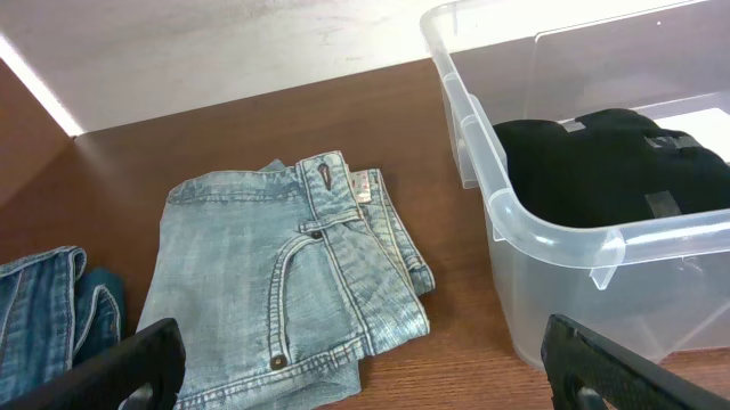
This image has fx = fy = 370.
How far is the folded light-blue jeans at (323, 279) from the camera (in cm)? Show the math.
Real size ≈ 20.5 cm
Edges: (143, 311), (423, 262)
Size in pixels = √((423 − 143)² + (311 − 262)²) = 284 px
Depth = focal length × real size ÷ size in pixels = 370 × 20.5 ÷ 284 = 26.7 cm
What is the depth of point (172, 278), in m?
0.280
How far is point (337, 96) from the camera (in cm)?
55.0
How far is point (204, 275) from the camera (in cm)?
28.0
